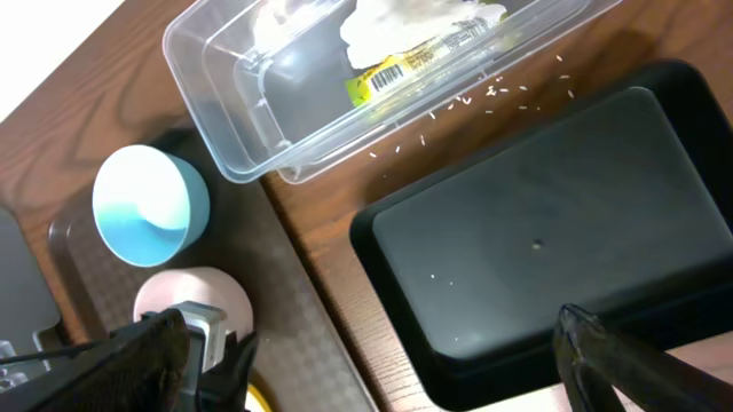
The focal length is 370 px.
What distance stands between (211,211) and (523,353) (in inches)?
13.09

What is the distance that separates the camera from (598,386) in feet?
0.268

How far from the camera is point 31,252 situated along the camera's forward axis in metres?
0.474

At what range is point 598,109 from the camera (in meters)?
0.290

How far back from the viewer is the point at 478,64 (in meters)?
0.307

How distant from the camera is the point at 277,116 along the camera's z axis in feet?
1.188

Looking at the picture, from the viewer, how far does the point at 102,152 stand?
1.411ft

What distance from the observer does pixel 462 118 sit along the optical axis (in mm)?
319

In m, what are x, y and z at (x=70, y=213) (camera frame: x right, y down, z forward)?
(-0.356, 0.011, 0.448)

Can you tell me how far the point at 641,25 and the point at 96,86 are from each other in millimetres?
539

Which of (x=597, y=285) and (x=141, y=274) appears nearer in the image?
(x=597, y=285)

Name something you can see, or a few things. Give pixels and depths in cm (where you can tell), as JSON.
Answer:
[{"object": "flat black tray", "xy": [538, 218], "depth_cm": 30.9}, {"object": "clear rectangular plastic tub", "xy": [218, 79]}]

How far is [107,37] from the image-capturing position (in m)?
0.415

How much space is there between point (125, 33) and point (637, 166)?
0.518m

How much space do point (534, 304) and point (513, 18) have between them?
230mm

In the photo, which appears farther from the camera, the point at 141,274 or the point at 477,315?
the point at 141,274

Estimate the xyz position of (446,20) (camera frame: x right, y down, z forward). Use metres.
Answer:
(0.064, -0.143, 0.286)
